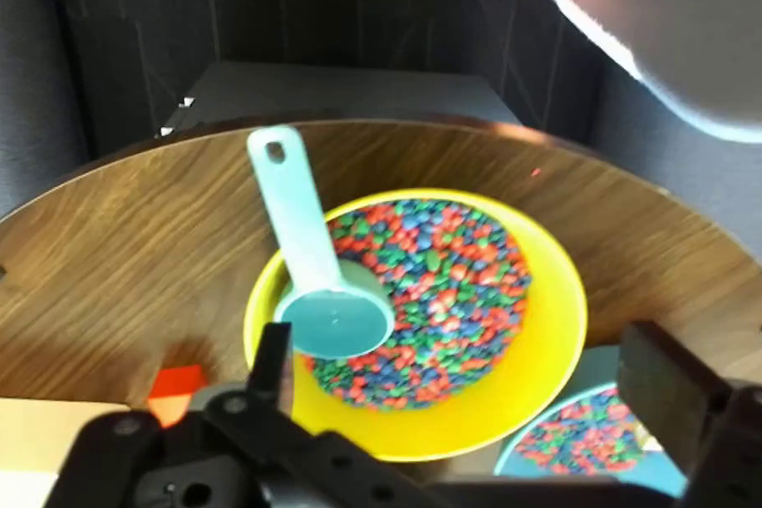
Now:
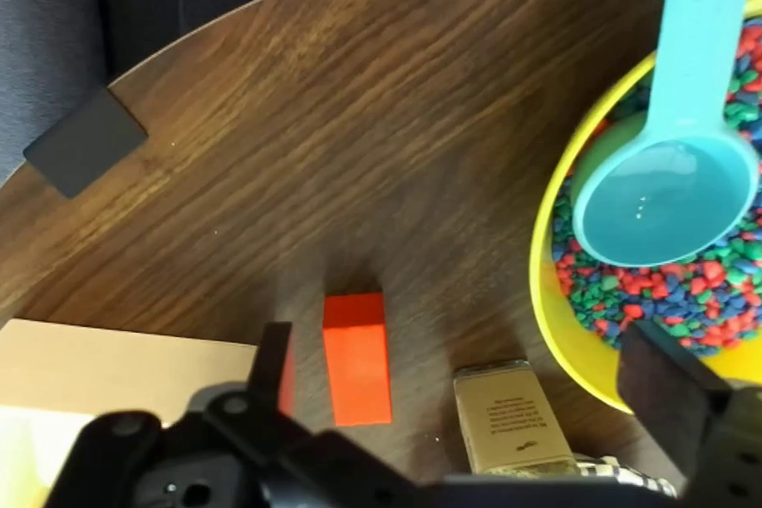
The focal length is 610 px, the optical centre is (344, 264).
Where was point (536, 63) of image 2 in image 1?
hidden
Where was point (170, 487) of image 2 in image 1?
on the gripper
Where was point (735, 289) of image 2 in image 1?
[425, 365]
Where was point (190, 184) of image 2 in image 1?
[43, 301]
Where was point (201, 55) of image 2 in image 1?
[31, 220]
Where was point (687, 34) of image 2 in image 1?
[295, 238]
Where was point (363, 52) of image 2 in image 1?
[144, 212]
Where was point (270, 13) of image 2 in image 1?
[72, 192]
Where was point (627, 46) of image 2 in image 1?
[332, 197]
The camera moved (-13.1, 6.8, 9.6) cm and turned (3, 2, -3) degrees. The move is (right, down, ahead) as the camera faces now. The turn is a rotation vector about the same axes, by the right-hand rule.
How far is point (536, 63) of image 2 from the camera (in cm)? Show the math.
Same point in image 1: hidden, so can't triangulate
Depth by eye ~ 24.9 cm
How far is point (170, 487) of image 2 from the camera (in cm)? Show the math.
Same point in image 1: it moves with the camera, so can't triangulate
Depth by eye ~ 11.0 cm
